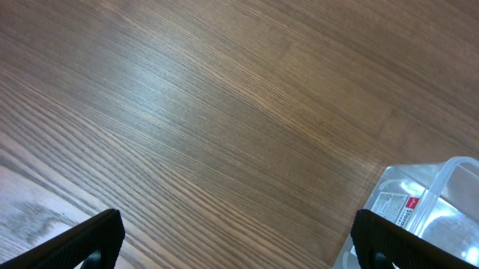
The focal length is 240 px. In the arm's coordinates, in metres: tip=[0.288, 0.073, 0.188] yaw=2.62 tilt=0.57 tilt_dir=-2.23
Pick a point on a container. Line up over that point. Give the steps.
Container: pixel (424, 197)
Spot straight below the gripper: (224, 181)
Offset right in the image ≈ 0.180 m
Offset up in the image ≈ -0.007 m
Image right, in the arm's axes = (cos(yaw), sin(yaw)) = (cos(2.62), sin(2.62)) = (-0.867, 0.498)
Image up, in the arm's axes = (-sin(yaw), cos(yaw)) = (-0.498, -0.867)
Move = offset right * image right + offset up * image up = 0.180 * (-0.867, 0.498) + (-0.007) * (-0.498, -0.867) = (-0.153, 0.096) m
New position = tip + move = (0.288, 0.073) + (-0.153, 0.096) = (0.135, 0.169) m
Distance to move = sqrt((-0.153)^2 + 0.096^2) = 0.181 m
Lined up to begin with (within 0.02 m)? 0.181 >= 0.02, so no
